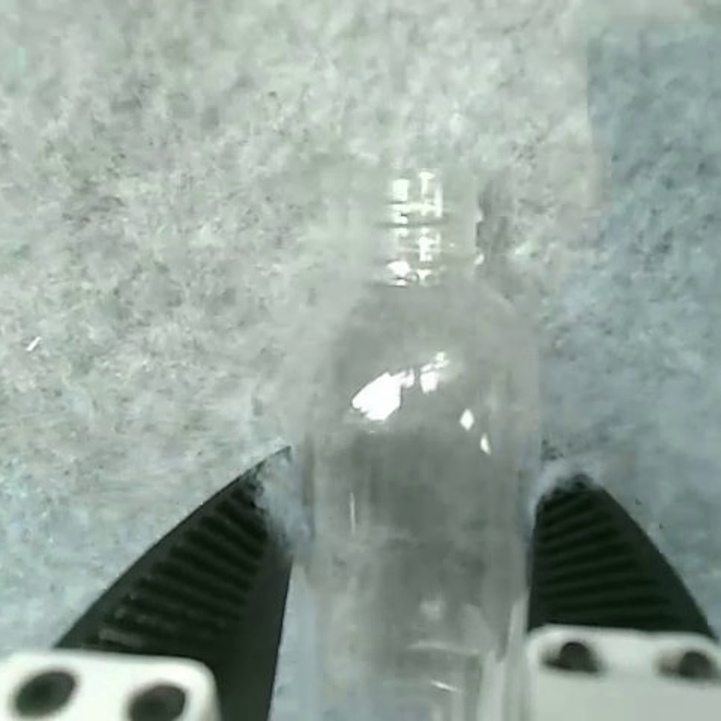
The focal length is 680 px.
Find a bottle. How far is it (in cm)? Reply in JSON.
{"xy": [416, 454], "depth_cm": 12.9}
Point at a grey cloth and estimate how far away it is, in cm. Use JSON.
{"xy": [108, 164], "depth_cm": 11.4}
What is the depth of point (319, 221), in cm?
11.7
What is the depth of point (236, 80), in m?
0.108
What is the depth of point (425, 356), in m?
0.124
